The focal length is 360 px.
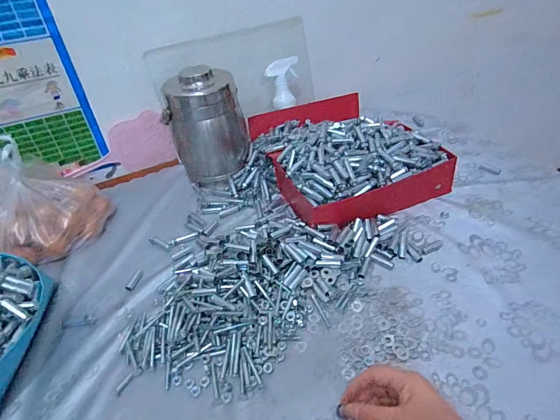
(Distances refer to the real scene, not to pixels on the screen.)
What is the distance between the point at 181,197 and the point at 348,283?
420 mm

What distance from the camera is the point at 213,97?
2.384 ft

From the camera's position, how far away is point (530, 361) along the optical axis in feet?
1.463

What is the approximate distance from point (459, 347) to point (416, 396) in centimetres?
16.2

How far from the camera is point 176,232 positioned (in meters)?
0.708

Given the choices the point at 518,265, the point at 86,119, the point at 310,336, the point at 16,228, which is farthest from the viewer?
the point at 86,119

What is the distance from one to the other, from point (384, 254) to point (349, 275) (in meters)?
0.071

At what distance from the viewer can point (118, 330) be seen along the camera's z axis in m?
0.543

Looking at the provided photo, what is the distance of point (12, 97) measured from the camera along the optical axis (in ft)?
2.405

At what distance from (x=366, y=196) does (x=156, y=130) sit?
0.549 metres

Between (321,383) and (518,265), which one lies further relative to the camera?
(518,265)

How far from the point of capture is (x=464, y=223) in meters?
0.643

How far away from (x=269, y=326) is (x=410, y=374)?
0.210 m

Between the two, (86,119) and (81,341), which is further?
(86,119)

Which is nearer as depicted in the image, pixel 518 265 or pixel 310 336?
pixel 310 336

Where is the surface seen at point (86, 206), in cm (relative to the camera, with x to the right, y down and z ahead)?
(-37.7, -0.8, 71.2)

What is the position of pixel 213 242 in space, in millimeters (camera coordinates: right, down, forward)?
(-122, 59, 669)

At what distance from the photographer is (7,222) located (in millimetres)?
650

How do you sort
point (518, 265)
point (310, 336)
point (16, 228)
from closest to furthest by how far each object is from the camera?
point (310, 336) → point (518, 265) → point (16, 228)

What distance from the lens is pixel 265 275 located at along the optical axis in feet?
1.849

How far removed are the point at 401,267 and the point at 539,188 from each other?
34.4cm

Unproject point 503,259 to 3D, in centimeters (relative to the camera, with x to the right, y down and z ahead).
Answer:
(35.3, 7.8, 57.6)

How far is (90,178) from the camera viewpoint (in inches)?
34.57
